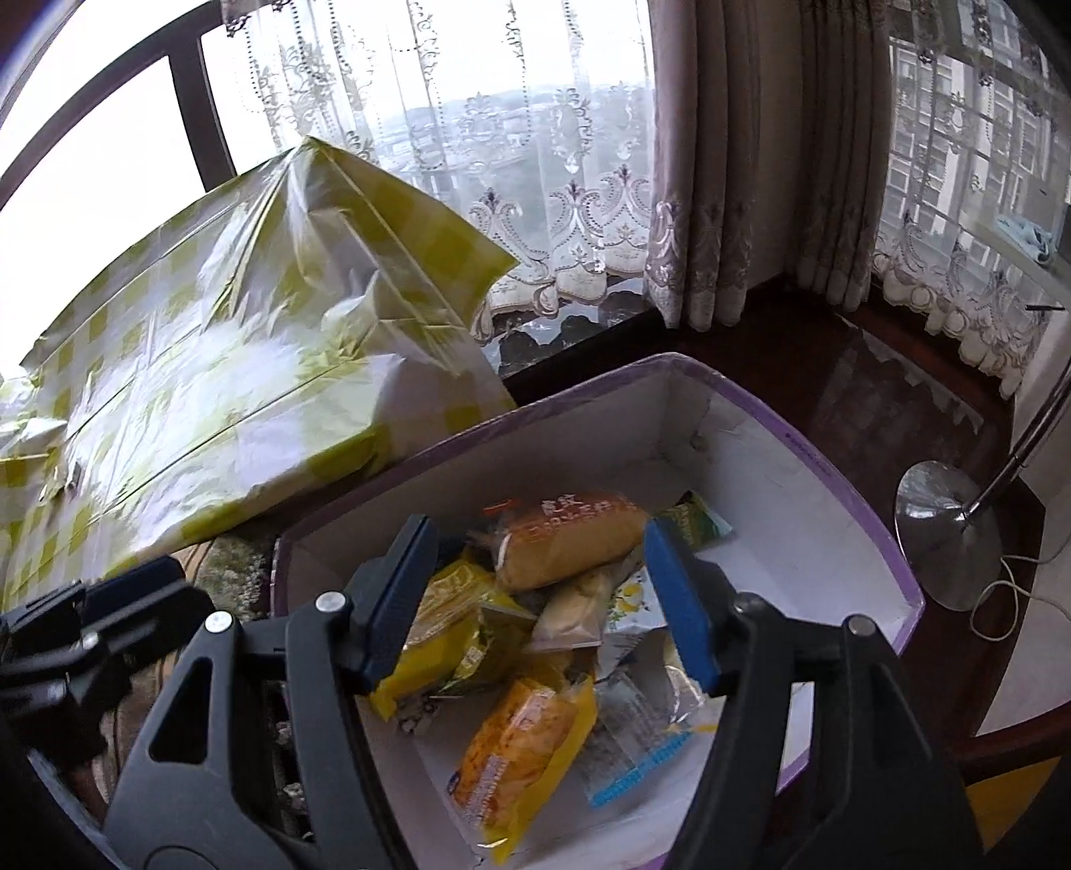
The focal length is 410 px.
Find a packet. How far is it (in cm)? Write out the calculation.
Location: (567, 536)
Edge pixels: (559, 497), (578, 573)
Span in pixels = √((578 − 559)² + (573 − 497)²) = 78 px
Physical span ≈ 5.2 cm
Depth = focal length × physical span / span in pixels = 410 × 5.2 / 78 = 27.3 cm
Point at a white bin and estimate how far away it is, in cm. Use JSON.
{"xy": [660, 427], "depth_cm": 32.2}
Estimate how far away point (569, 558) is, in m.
0.25
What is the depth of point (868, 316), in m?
0.99
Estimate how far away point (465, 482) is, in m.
0.26
